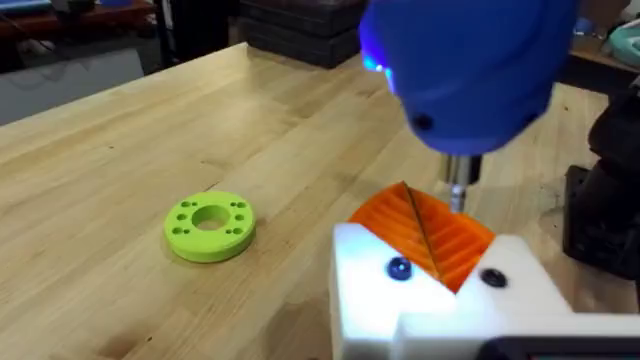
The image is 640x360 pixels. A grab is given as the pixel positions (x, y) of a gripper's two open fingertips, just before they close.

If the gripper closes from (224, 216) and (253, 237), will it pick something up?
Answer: No

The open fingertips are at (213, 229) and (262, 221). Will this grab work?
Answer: Yes

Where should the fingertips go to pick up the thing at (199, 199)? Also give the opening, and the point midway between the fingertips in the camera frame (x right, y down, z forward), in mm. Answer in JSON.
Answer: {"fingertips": [[152, 240], [215, 226]], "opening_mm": 62, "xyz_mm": [-135, 51, 372]}

